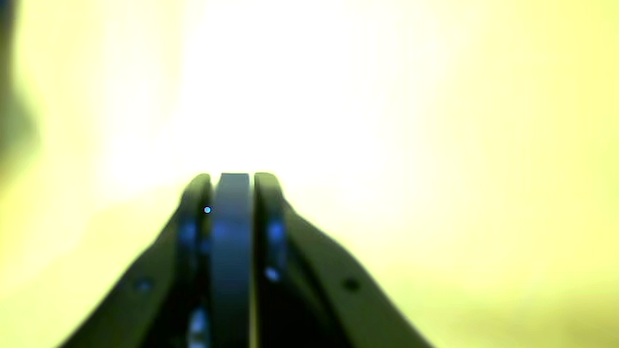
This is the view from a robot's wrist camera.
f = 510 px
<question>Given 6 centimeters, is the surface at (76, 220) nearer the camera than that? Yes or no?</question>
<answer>No.</answer>
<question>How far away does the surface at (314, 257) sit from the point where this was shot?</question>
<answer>9.0 centimeters.</answer>
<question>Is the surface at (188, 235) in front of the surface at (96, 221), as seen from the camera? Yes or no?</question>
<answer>Yes.</answer>
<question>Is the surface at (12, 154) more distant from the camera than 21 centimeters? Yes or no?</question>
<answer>No.</answer>
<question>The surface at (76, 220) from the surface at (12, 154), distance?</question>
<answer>2.5 centimeters.</answer>
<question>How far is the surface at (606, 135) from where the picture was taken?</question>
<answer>14.8 centimeters.</answer>
